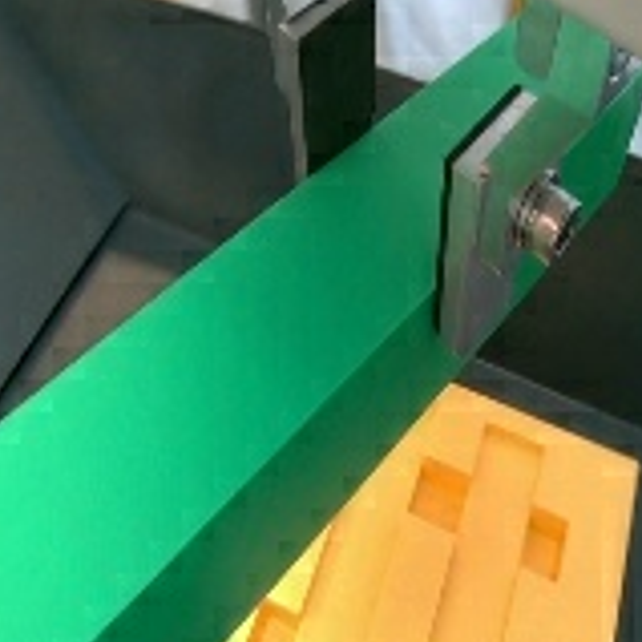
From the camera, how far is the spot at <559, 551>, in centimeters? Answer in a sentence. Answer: The range from the camera to the spot at <559, 551> is 38.1 centimeters.
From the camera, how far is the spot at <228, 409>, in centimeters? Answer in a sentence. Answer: The range from the camera to the spot at <228, 409> is 10.9 centimeters.
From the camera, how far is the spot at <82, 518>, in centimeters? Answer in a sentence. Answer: The range from the camera to the spot at <82, 518> is 9.9 centimeters.
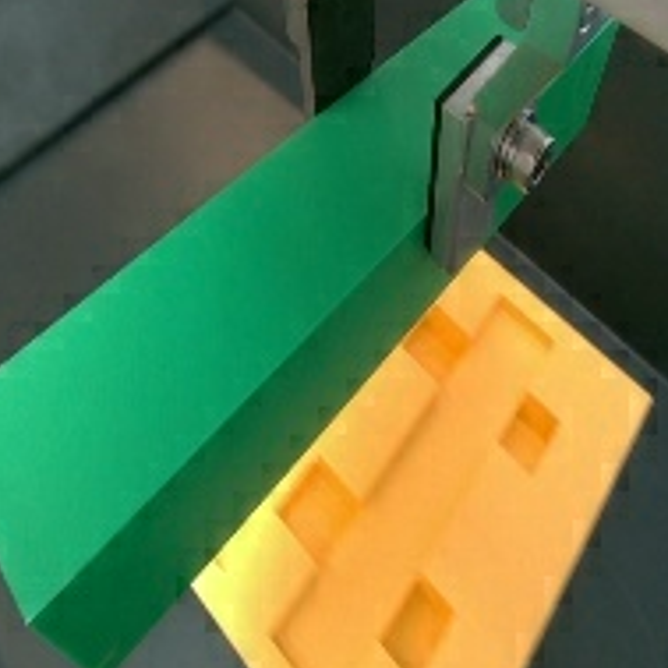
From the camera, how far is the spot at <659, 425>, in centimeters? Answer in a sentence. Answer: The range from the camera to the spot at <659, 425> is 36.5 centimeters.
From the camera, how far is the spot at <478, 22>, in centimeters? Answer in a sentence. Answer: The range from the camera to the spot at <478, 22> is 16.2 centimeters.
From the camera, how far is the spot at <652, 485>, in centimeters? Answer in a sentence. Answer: The range from the camera to the spot at <652, 485> is 35.0 centimeters.
